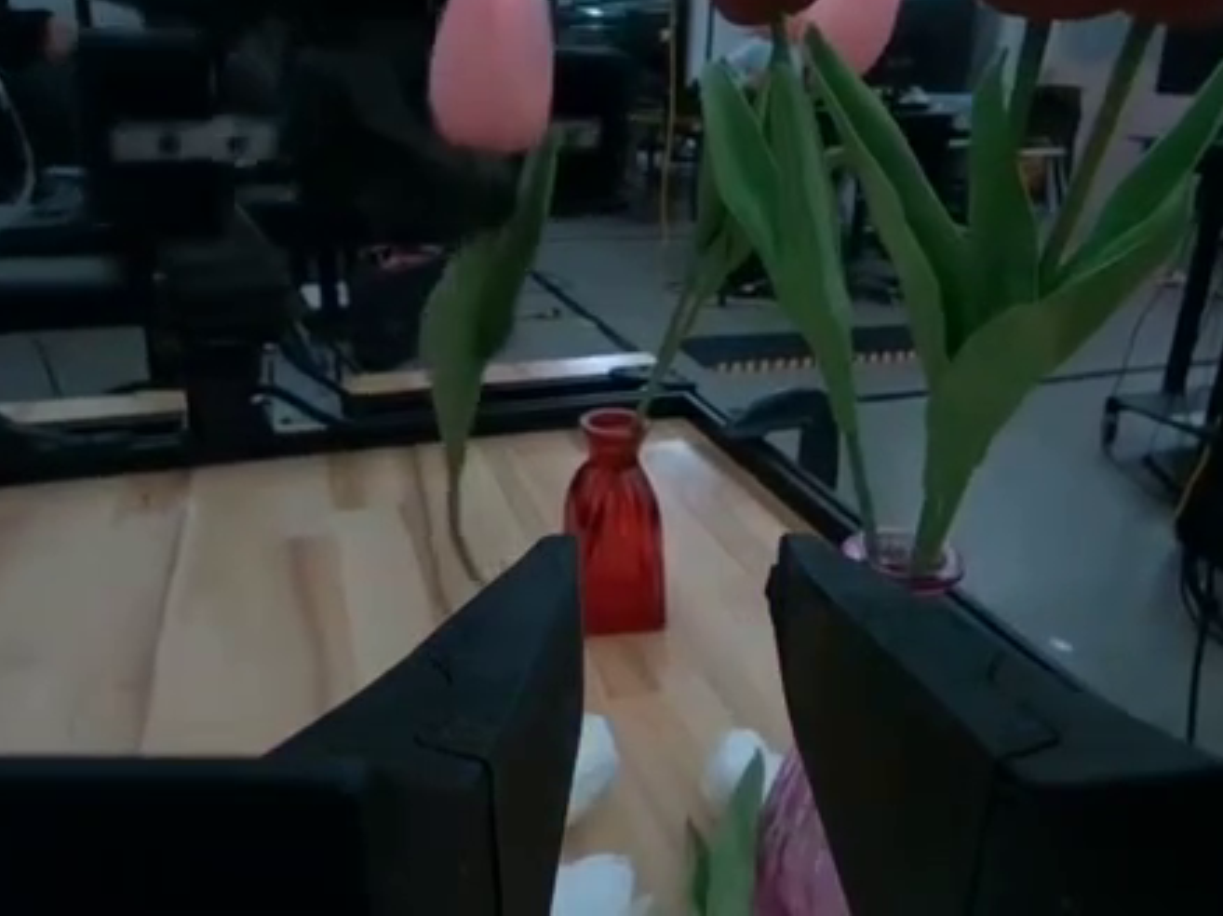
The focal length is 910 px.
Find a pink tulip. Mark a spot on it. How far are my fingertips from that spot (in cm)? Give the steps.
Where the fingertips would meet: at (687, 572), depth: about 10.9 cm
Pink tulip: at (495, 34), depth: about 23.1 cm
Ahead = object depth - fingertip depth = 23.1 - 10.9 = 12.2 cm
Right of the fingertips: about -3.7 cm
Down from the fingertips: about -11.6 cm
Straight-line distance = sqrt(ahead^2 + right^2 + down^2) = sqrt(12.2^2 + (-3.7)^2 + (-11.6)^2) = 17.2 cm
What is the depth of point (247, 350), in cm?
65.4
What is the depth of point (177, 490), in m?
0.620
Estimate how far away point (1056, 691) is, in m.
0.068
